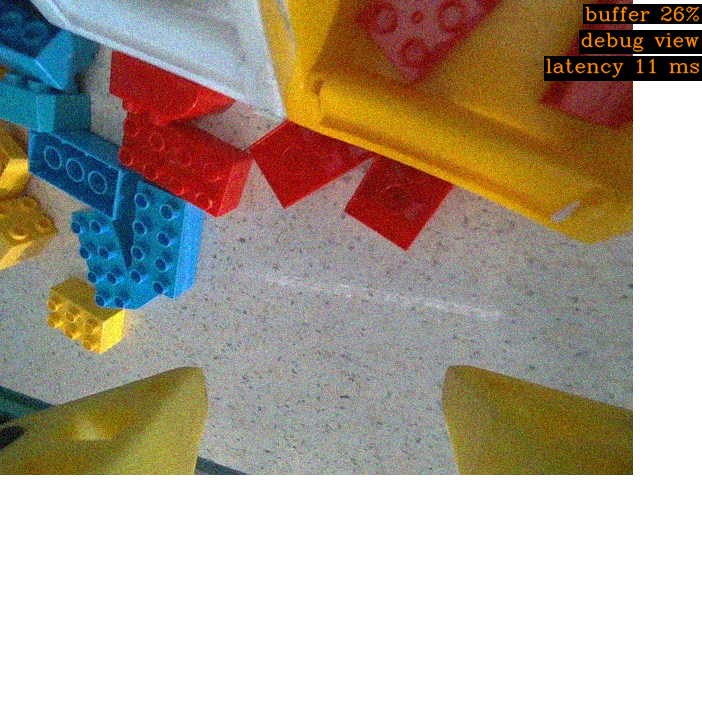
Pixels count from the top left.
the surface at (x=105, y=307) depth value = 24.4 centimeters
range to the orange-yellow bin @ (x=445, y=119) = 12.6 centimeters
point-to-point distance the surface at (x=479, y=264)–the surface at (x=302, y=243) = 8.7 centimeters
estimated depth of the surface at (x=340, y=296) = 20.8 centimeters
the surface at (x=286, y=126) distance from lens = 16.2 centimeters
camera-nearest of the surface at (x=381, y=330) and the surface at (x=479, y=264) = the surface at (x=479, y=264)
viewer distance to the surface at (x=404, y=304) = 19.6 centimeters
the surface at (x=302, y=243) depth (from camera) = 20.5 centimeters
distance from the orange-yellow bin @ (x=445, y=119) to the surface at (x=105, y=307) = 22.7 centimeters
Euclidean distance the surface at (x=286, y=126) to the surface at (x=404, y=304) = 10.4 centimeters
